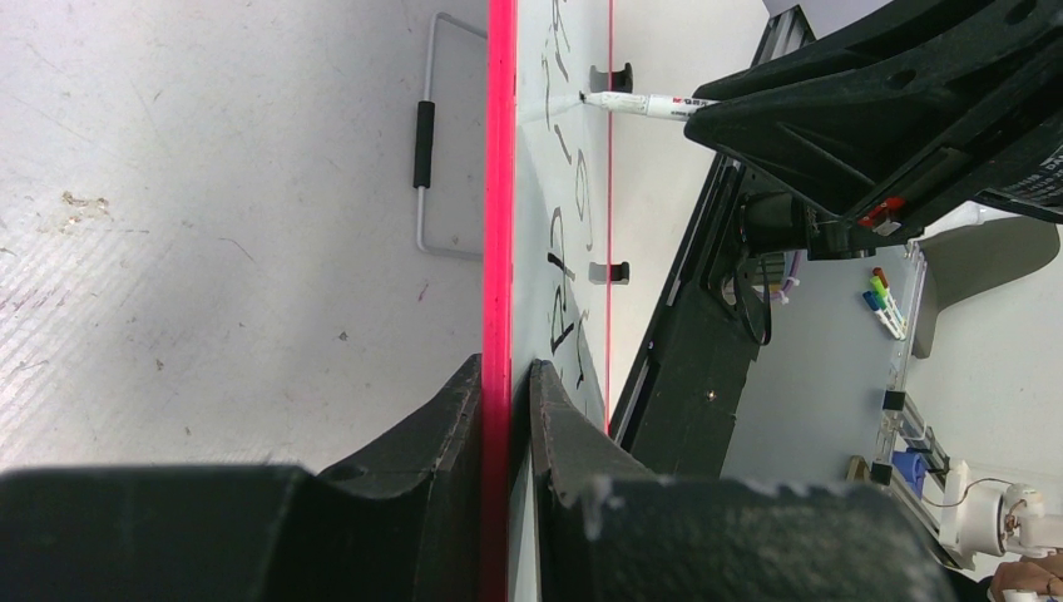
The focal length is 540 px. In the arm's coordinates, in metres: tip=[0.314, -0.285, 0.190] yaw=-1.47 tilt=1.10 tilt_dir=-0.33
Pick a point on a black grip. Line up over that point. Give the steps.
Black grip: pixel (426, 107)
Going straight down, the gripper lands at: (307, 354)
Offset right in the image ≈ 0.065 m
Offset up in the image ≈ 0.152 m
Image right, in the arm's axes = (cos(yaw), sin(yaw)) = (cos(-1.47), sin(-1.47)) = (0.101, -0.995)
Image up, in the arm's axes = (-sin(yaw), cos(yaw)) = (0.995, 0.101)
Move = offset right × image right + offset up × image up = 0.065 × (0.101, -0.995) + 0.152 × (0.995, 0.101) = (0.158, -0.049) m
New position = tip + move = (0.314, -0.285) + (0.158, -0.049) = (0.472, -0.334) m
Distance to move = √(0.158² + (-0.049)²) = 0.165 m
Already lined up (within 0.02 m)? 0.165 ≥ 0.02, so no
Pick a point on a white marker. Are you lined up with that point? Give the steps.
White marker: pixel (666, 107)
Going straight down, the gripper lands at: (307, 354)
Offset right in the image ≈ 0.102 m
Offset up in the image ≈ 0.111 m
Image right, in the arm's axes = (cos(yaw), sin(yaw)) = (cos(-1.47), sin(-1.47)) = (0.101, -0.995)
Image up, in the arm's axes = (-sin(yaw), cos(yaw)) = (0.995, 0.101)
Move = offset right × image right + offset up × image up = 0.102 × (0.101, -0.995) + 0.111 × (0.995, 0.101) = (0.121, -0.090) m
New position = tip + move = (0.314, -0.285) + (0.121, -0.090) = (0.435, -0.375) m
Distance to move = √(0.121² + (-0.090)²) = 0.151 m
Lined up (within 0.02 m)? 0.151 ≥ 0.02, so no
